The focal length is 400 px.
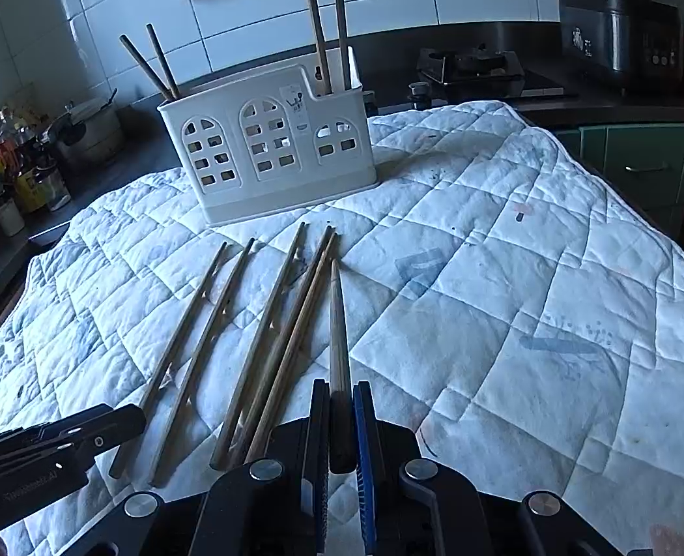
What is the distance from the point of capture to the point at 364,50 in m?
0.983

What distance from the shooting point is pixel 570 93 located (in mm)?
659

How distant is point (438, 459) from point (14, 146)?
107.7 cm

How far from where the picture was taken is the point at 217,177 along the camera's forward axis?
0.387 meters

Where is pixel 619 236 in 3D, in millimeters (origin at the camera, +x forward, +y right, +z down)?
(271, 227, -36)

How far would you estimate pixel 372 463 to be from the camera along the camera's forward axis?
0.081 metres

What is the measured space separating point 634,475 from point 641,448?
0.016 meters

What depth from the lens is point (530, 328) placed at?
22.7cm

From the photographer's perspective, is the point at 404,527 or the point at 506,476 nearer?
the point at 404,527

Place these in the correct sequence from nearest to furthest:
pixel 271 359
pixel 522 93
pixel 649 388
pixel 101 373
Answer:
pixel 649 388, pixel 271 359, pixel 101 373, pixel 522 93

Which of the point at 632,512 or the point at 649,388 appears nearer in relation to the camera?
the point at 632,512

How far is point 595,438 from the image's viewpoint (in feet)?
0.530

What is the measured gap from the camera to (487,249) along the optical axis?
29.4cm

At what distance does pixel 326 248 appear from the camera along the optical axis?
333 mm

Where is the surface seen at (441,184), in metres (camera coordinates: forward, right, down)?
(0.391, 0.101, -0.095)

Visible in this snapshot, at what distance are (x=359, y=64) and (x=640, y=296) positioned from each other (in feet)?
3.287

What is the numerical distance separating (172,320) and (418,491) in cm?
27.9

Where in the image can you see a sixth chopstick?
(340, 330)
